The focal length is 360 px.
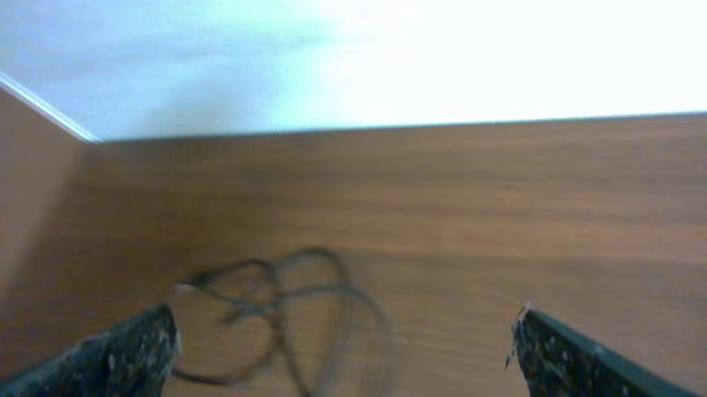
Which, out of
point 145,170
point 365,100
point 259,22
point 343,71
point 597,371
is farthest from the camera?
point 145,170

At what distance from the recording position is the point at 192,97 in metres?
0.410

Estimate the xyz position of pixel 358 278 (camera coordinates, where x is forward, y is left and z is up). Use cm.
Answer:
(33.7, -0.4, -7.4)

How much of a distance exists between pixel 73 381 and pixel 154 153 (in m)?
0.492

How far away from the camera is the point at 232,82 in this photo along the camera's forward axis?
38.0cm

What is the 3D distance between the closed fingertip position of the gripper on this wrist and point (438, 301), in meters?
0.233

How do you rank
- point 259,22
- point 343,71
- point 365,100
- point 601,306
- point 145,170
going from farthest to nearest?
point 145,170 → point 365,100 → point 343,71 → point 259,22 → point 601,306

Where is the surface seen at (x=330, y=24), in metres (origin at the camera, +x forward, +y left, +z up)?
(0.305, 0.020, 0.149)

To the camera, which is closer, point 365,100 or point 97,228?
point 365,100

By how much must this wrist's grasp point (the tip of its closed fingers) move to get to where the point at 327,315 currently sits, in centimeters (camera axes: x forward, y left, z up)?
(23.1, 2.4, -7.2)

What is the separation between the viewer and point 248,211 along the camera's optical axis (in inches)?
15.90

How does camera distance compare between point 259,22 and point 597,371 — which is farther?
point 259,22

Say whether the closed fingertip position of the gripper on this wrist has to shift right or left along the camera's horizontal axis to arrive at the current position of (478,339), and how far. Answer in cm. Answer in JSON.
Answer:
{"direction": "right", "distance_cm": 10.1}

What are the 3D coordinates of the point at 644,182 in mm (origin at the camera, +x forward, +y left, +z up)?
(316, -258, 15)

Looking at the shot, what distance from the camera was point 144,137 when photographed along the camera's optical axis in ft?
1.638

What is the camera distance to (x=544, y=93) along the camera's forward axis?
34.4 cm

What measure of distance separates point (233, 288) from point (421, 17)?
0.305 meters

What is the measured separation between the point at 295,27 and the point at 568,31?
0.225 m

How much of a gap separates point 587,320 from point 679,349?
5.8cm

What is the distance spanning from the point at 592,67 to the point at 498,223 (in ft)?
0.519

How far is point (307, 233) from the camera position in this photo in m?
0.372

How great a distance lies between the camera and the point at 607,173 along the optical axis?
12.90 inches

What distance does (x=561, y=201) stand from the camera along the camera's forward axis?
0.326 meters

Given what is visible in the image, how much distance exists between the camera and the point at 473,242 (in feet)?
1.073

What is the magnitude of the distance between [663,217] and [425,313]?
216 mm

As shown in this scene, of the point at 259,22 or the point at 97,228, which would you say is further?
the point at 97,228

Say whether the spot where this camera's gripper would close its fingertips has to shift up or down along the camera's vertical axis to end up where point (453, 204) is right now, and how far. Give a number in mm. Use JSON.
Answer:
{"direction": "up", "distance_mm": 29}
